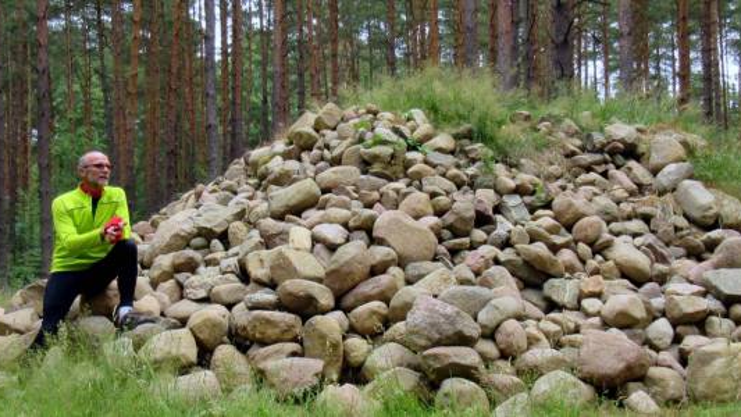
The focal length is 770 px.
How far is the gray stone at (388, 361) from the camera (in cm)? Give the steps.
Edge pixels: (361, 369), (416, 354)
Actual size: about 35.7 cm
Apparent size = sqrt((416 - 361)^2 + (369 - 354)^2) = 57 px
Depth = focal length * actual size / apparent size = 770 * 35.7 / 57 = 482.3 cm
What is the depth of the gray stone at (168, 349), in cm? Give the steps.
Edge pixels: (138, 350), (199, 350)
Actual size: about 39.0 cm
Apparent size = 199 - 138 = 61 px
Depth = focal length * actual size / apparent size = 770 * 39.0 / 61 = 492.3 cm
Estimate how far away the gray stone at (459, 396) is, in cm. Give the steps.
Edge pixels: (435, 396), (489, 402)
Actual size: about 31.7 cm
Apparent size = sqrt((489 - 435)^2 + (402 - 396)^2) = 54 px
Depth = focal length * actual size / apparent size = 770 * 31.7 / 54 = 452.0 cm
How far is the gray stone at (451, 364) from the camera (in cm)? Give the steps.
Edge pixels: (419, 365), (483, 361)
Actual size: about 38.3 cm
Apparent size = sqrt((483 - 419)^2 + (365 - 361)^2) = 64 px
Depth = focal length * actual size / apparent size = 770 * 38.3 / 64 = 460.8 cm
